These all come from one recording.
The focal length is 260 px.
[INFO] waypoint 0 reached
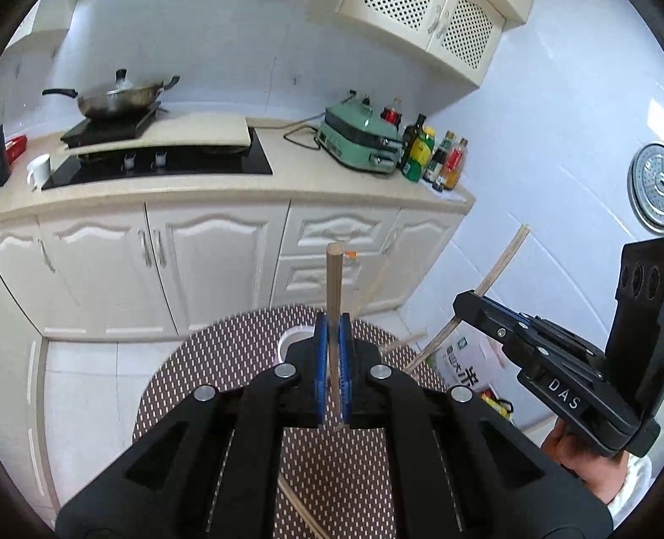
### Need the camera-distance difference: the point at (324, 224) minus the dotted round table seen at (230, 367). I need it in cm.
The gap is 42.5 cm.

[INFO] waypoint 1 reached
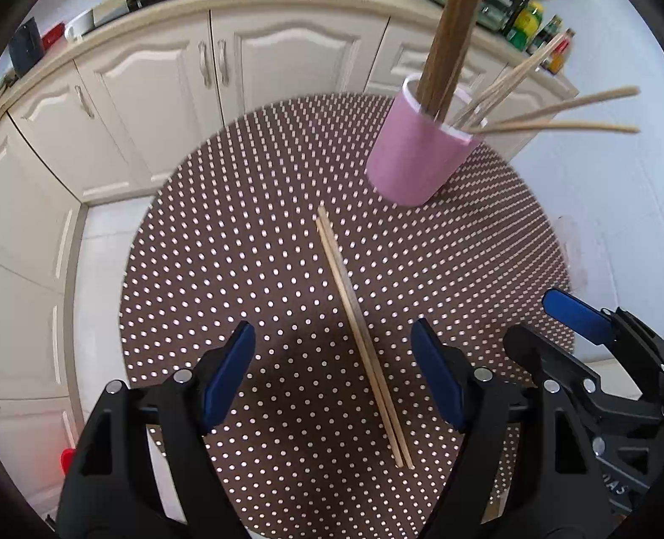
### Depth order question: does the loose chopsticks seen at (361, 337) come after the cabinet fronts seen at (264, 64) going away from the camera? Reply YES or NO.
NO

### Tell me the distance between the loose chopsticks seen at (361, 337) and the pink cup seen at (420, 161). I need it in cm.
Around 15.5 cm, point to point.

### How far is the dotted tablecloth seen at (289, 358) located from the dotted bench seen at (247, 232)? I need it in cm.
About 11.3 cm, straight-line.

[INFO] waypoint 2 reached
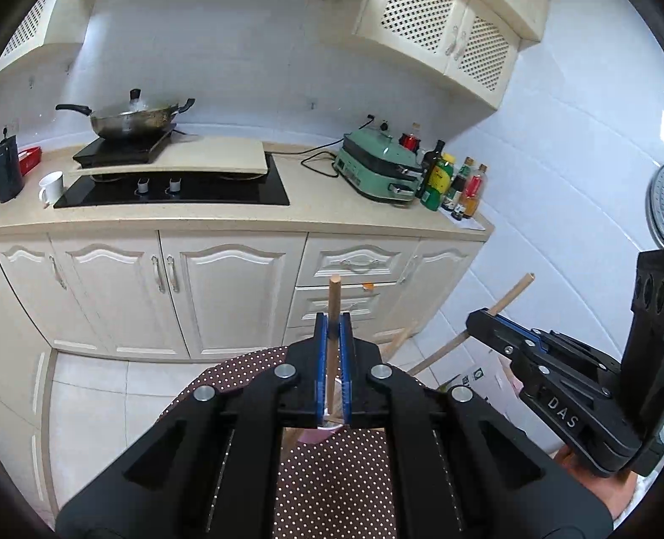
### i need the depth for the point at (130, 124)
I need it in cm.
Its depth is about 47.7 cm.

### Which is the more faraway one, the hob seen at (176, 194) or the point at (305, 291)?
It's the point at (305, 291).

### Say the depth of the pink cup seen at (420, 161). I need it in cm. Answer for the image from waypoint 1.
I'd say 19.7 cm.

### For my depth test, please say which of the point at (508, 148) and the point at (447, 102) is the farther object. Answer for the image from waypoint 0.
The point at (447, 102) is deeper.

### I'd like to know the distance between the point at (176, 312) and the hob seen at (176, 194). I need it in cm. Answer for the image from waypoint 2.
About 39.1 cm, straight-line.

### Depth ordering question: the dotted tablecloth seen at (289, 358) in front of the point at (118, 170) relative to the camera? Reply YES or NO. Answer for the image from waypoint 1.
YES

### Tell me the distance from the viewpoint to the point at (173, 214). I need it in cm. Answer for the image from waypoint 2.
The depth is 53.6 cm.

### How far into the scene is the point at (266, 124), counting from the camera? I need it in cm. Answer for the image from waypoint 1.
25.8 cm.

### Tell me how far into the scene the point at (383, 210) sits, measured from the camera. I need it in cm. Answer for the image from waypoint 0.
Around 85.1 cm.

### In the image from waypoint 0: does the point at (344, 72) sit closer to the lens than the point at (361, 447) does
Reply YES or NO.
NO

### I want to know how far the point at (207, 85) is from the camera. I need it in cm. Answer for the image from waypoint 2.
74.3 cm from the camera.

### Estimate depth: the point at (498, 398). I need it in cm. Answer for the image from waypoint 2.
Estimated at 76.0 cm.

